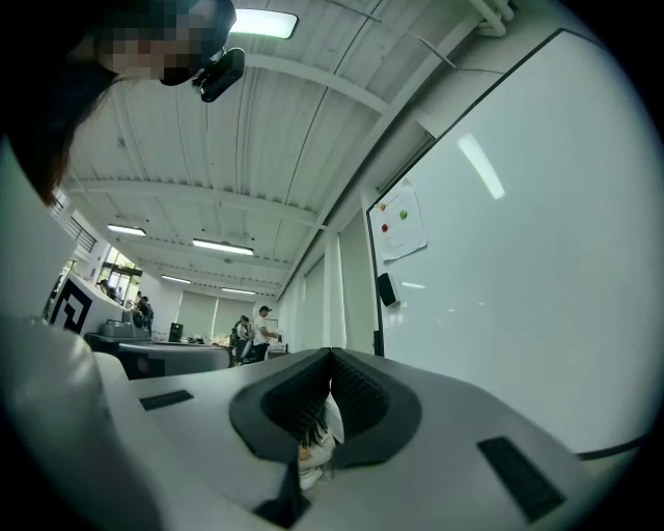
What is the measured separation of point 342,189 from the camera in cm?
171.8

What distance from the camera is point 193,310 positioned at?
386.8cm

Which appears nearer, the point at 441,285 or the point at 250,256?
the point at 441,285

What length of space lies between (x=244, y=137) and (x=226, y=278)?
3991 mm

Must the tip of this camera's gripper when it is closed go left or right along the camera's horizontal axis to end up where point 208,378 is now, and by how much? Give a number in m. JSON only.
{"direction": "left", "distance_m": 0.050}

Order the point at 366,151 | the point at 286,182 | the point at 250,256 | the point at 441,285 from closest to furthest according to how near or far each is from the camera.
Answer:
the point at 441,285 < the point at 366,151 < the point at 286,182 < the point at 250,256

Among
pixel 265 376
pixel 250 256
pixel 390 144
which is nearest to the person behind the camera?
pixel 265 376

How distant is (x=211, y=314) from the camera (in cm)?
406.7

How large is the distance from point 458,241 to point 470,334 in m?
0.23

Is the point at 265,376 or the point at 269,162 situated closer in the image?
the point at 265,376

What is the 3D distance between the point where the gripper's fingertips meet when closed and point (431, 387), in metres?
0.07

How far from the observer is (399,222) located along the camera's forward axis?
54.1 centimetres

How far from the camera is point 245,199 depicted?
1923 mm

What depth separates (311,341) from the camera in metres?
2.76

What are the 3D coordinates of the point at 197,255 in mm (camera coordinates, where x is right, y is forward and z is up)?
(-3158, 2974, 332)

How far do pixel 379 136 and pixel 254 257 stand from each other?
11.242ft

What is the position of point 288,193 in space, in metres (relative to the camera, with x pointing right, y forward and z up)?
(-0.604, 1.975, 1.047)

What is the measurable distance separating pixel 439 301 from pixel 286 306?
4.21 meters

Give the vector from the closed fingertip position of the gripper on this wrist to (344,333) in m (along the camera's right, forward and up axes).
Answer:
(0.150, 1.698, -0.714)

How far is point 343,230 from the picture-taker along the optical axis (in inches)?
86.15

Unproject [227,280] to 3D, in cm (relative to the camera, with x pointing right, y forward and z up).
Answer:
(-309.4, 409.1, -31.5)

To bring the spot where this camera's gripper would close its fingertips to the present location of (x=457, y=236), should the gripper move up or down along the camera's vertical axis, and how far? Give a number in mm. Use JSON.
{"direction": "up", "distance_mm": 138}

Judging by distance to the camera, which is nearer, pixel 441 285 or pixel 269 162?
pixel 441 285

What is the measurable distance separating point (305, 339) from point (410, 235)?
3166 millimetres

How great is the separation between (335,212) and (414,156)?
1.21 metres

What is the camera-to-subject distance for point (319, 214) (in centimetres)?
220.6

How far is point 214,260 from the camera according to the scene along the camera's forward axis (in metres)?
3.43
